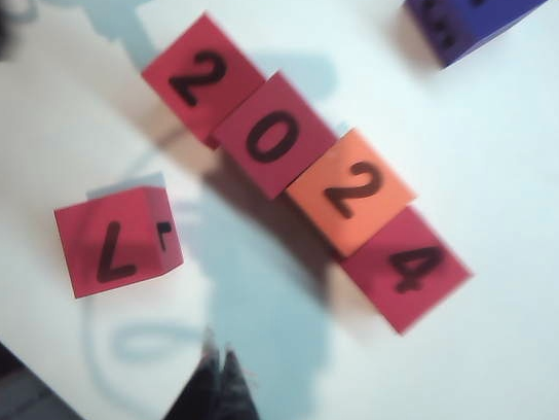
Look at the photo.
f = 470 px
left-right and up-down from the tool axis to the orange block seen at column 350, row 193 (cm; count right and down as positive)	[+5, +6]
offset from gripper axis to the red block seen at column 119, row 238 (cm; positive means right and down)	[-7, +8]
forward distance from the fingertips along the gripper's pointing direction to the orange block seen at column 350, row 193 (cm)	15
